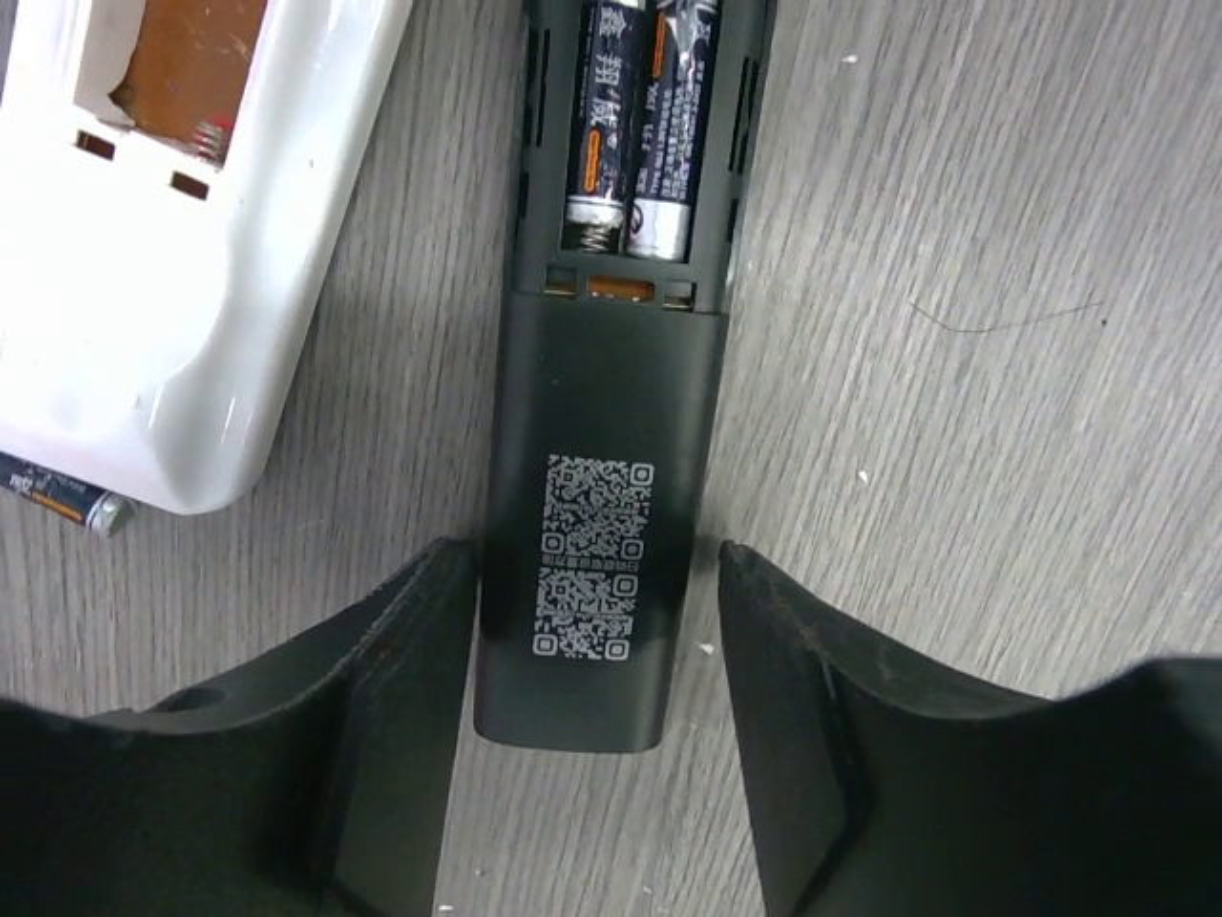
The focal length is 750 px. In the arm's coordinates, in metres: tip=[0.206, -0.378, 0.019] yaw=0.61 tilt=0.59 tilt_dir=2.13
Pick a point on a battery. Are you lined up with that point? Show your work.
Battery: at (684, 39)
Going straight down, the gripper lands at: (596, 554)
Offset right in the image ≈ 0.014 m
Offset up in the image ≈ 0.090 m
Image right, in the arm's axes = (cos(yaw), sin(yaw)) = (cos(0.61), sin(0.61)) = (0.820, 0.573)
Image up, in the arm's axes = (-sin(yaw), cos(yaw)) = (-0.573, 0.820)
Move = offset right × image right + offset up × image up = 0.014 × (0.820, 0.573) + 0.090 × (-0.573, 0.820) = (-0.040, 0.082) m
Goal = tip + move = (0.206, -0.378) + (-0.040, 0.082) = (0.166, -0.296) m
Length of the move = √((-0.040)² + 0.082²) = 0.091 m
Lined up (within 0.02 m)? 0.091 ≥ 0.02, so no
